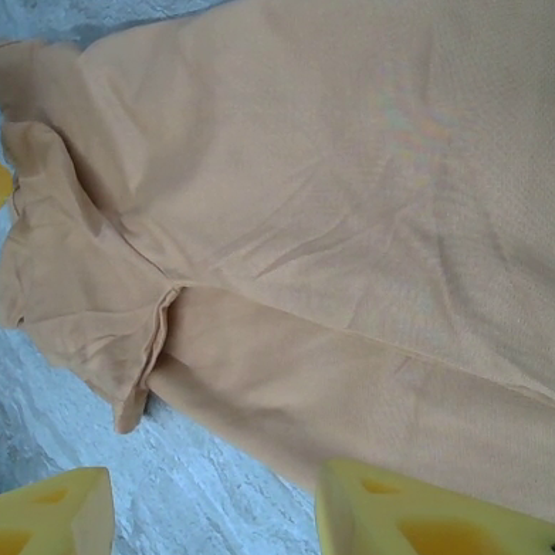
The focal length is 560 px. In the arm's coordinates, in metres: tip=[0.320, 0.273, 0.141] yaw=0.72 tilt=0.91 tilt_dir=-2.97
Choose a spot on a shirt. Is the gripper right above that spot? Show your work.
Shirt: pixel (391, 151)
Spot straight below the gripper: (498, 380)
Error right in the picture ≈ -0.033 m
Error up in the picture ≈ 0.079 m
Picture right, in the arm's axes = (cos(yaw), sin(yaw)) = (cos(0.72), sin(0.72)) = (0.752, 0.659)
Picture up, in the arm's axes = (-sin(yaw), cos(yaw)) = (-0.659, 0.752)
Move = error right × picture right + error up × picture up = -0.033 × (0.752, 0.659) + 0.079 × (-0.659, 0.752) = (-0.077, 0.038) m
Goal = tip + move = (0.320, 0.273) + (-0.077, 0.038) = (0.243, 0.311) m
Length of the move = √((-0.077)² + 0.038²) = 0.086 m
Lined up (within 0.02 m)? 0.086 ≥ 0.02, so no
